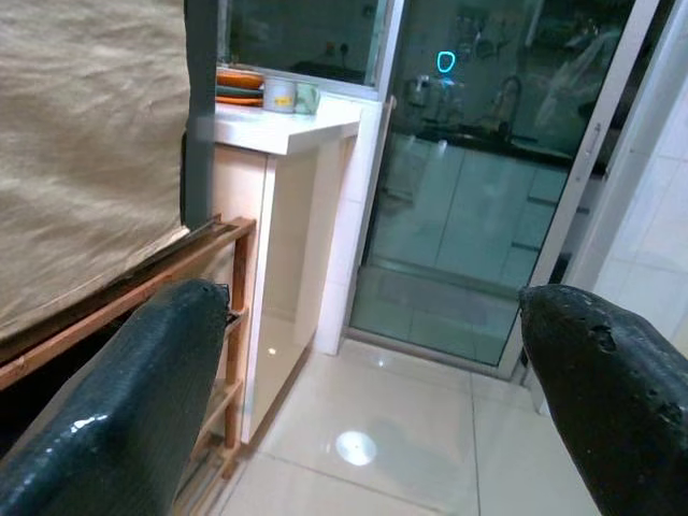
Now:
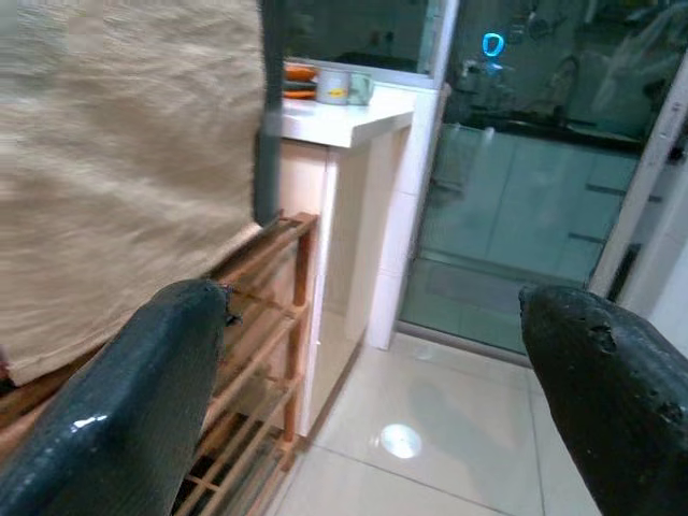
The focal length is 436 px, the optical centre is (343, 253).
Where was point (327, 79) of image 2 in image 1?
[273, 87]
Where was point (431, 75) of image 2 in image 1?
[376, 88]
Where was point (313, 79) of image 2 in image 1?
[260, 86]
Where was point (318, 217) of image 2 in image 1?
[256, 222]
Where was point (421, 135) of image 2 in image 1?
[368, 145]
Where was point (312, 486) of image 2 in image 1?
[253, 493]
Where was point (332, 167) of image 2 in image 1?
[271, 173]
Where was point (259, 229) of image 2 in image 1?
[188, 232]
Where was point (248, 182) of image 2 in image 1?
[174, 185]
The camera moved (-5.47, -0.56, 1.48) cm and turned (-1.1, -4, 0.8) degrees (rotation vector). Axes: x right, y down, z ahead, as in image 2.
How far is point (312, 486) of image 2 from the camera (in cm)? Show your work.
Same point in image 1: (253, 493)
Lens distortion: small
Without the rotation = (253, 493) rotated by (1.1, 4, -0.8) degrees = (288, 481)
Shift in x = 288 - 312 = -24 px
Pixels from centre = 288 - 343 = -55 px
Depth = (focal length * move right - pixels from centre * move ahead) / shift = (436 * (-5.47) - (-55) * 1.48) / (-24) = (-2384.92 - (-81.4)) / (-24) = -2303.52 / (-24) = 96.0 cm
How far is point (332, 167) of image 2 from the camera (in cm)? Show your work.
Same point in image 1: (271, 173)
Lens distortion: small
Without the rotation = (271, 173) rotated by (1.1, 4, -0.8) degrees = (301, 166)
Shift in x = 301 - 332 = -31 px
Pixels from centre = 301 - 343 = -42 px
Depth = (focal length * move right - pixels from centre * move ahead) / shift = (436 * (-5.47) - (-42) * 1.48) / (-31) = (-2384.92 - (-62.16)) / (-31) = -2322.76 / (-31) = 74.9 cm
